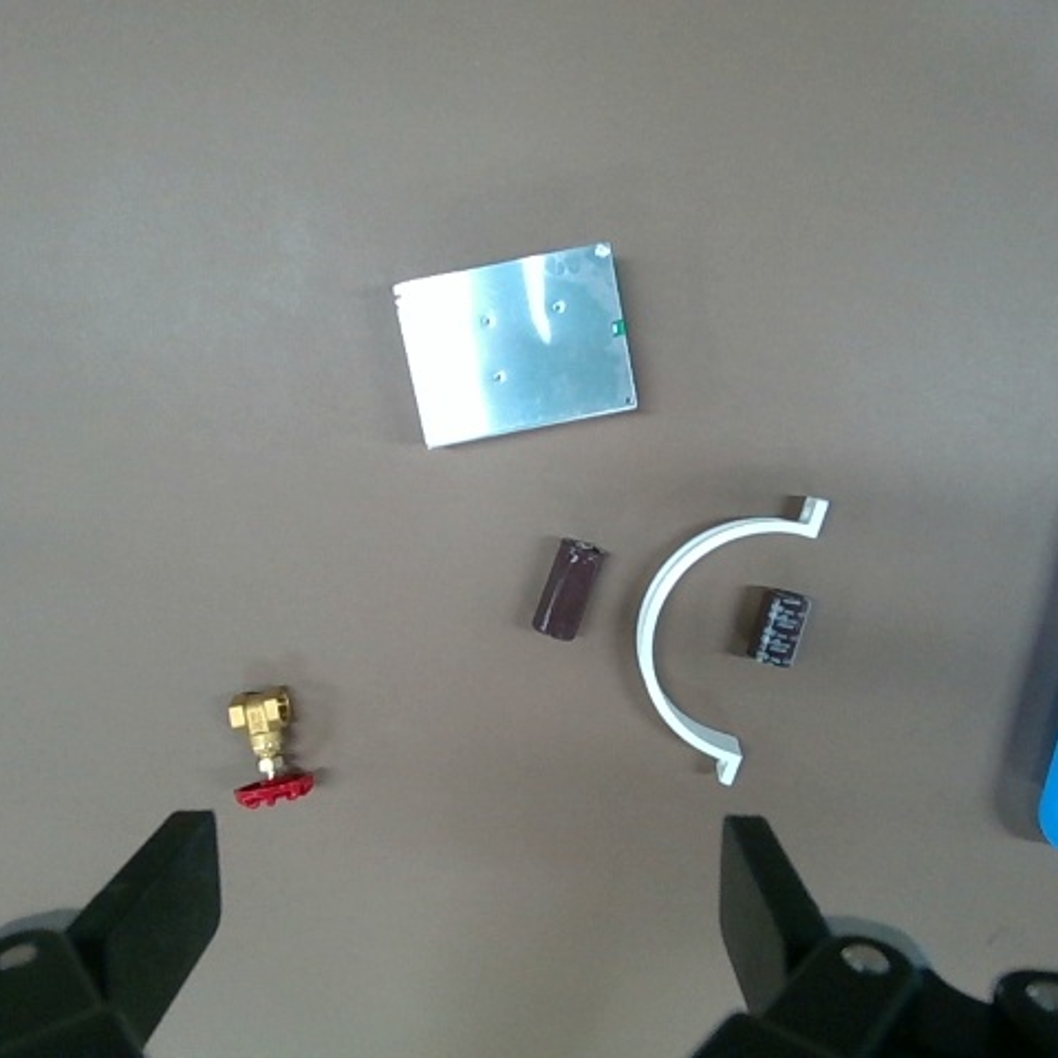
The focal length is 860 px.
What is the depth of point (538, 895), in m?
0.613
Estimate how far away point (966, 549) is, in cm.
56.8
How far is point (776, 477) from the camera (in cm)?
56.1
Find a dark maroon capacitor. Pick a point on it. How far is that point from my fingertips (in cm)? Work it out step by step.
Where the fingertips would meet: pixel (469, 861), depth ≈ 16.4 cm
Dark maroon capacitor: pixel (567, 594), depth ≈ 55.1 cm
Ahead = object depth − fingertip depth = 55.1 − 16.4 = 38.7 cm
Right of the fingertips ≈ 3.9 cm
Down from the fingertips ≈ -2.6 cm
Distance = √(ahead² + right² + down²) = √(38.7² + 3.9² + (-2.6)²) = 39.0 cm
